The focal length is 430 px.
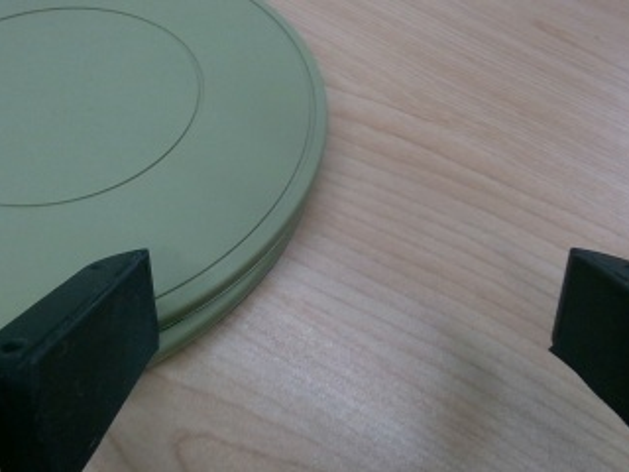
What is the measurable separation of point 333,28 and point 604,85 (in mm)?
118

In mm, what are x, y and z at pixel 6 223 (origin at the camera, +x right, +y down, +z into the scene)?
(-66, -3, 92)

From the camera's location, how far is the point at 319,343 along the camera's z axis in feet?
0.375

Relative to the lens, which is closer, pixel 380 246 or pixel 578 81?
pixel 380 246

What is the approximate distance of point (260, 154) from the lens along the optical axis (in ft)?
0.353

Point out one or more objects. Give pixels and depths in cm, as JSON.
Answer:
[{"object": "plate", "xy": [69, 126], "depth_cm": 10.5}]

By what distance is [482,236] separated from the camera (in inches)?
5.34

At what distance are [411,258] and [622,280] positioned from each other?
0.062m

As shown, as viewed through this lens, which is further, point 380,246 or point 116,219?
point 380,246

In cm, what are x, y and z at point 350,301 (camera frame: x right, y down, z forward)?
(1.0, 1.9, 12.1)

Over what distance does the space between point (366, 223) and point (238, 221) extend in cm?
4.2

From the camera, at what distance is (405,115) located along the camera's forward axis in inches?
6.26

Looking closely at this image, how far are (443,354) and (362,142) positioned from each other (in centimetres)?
7.6

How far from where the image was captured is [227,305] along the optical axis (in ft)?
0.364

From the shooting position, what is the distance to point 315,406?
10.6 centimetres

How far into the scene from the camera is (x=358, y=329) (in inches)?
4.61

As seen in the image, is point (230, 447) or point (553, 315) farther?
point (553, 315)

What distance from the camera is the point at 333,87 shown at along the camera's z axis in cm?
16.3
